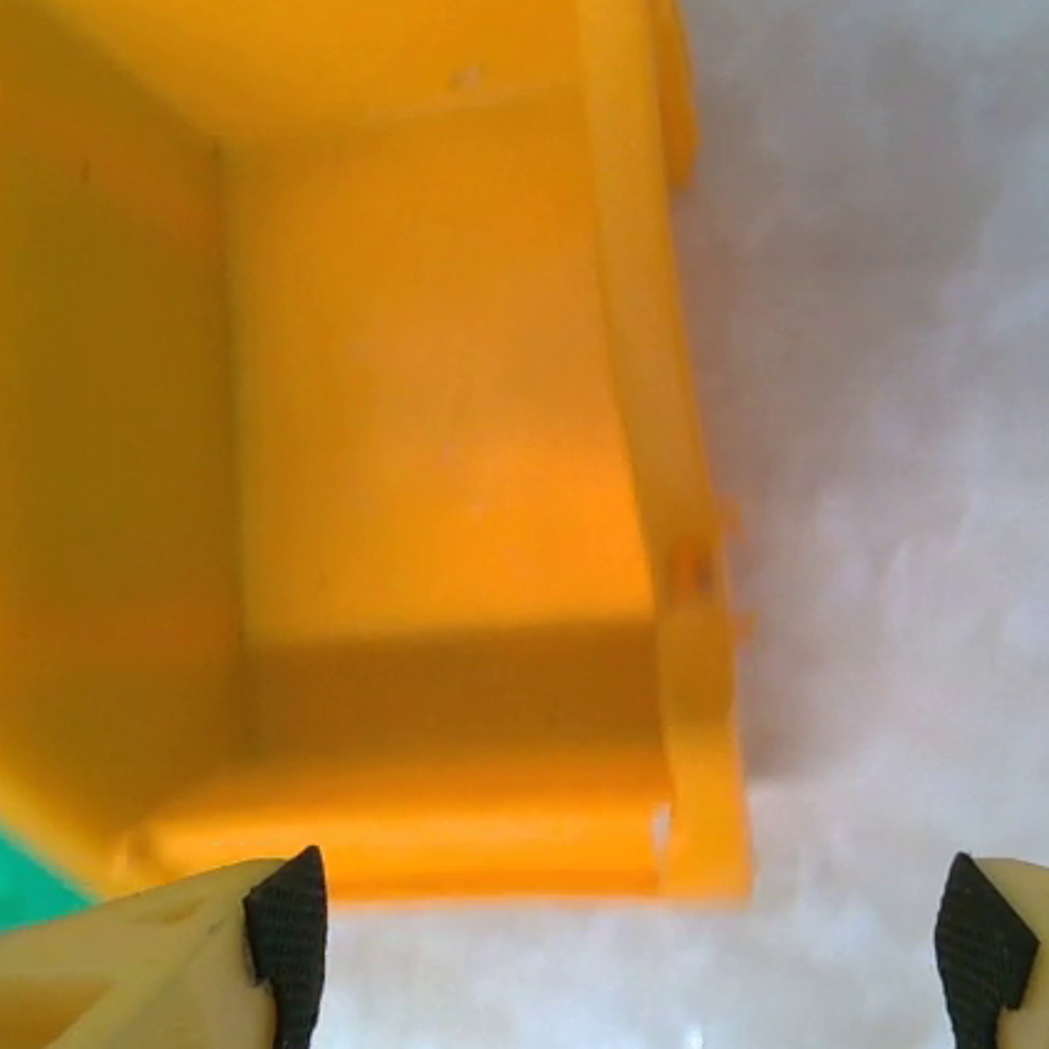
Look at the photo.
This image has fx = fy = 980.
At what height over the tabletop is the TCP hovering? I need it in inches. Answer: 4.4 inches.
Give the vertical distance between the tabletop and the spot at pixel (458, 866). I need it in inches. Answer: 1.6 inches.
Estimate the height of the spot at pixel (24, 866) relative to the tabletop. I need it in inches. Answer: 1.7 inches.
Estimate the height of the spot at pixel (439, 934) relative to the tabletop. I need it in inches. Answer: 0.0 inches.
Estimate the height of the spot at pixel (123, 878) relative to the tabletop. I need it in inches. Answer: 1.9 inches.
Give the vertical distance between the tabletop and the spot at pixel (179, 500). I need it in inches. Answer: 1.0 inches.
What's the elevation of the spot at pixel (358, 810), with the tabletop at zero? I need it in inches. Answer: 1.8 inches.
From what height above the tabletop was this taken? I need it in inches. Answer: 8.1 inches.
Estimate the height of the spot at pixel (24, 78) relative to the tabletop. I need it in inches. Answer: 2.6 inches.
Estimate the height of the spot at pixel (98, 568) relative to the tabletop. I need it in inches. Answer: 2.0 inches.
